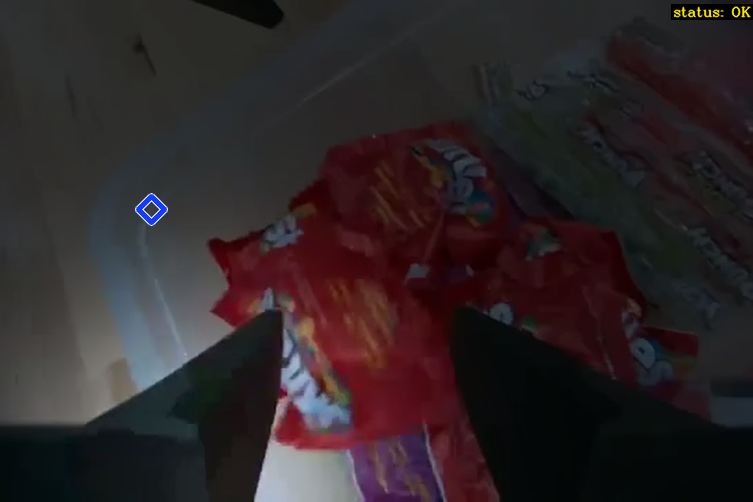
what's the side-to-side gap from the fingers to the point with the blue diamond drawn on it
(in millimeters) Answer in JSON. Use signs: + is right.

{"right_mm": -102}

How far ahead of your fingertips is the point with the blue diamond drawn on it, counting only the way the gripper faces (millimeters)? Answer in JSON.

{"estimate_mm": 125}

